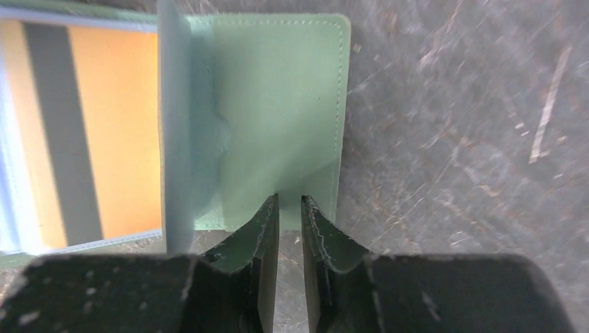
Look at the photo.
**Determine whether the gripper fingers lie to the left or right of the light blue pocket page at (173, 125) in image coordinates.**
Right

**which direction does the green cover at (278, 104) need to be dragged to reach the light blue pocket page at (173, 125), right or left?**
Left

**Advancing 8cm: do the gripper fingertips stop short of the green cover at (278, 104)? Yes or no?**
No

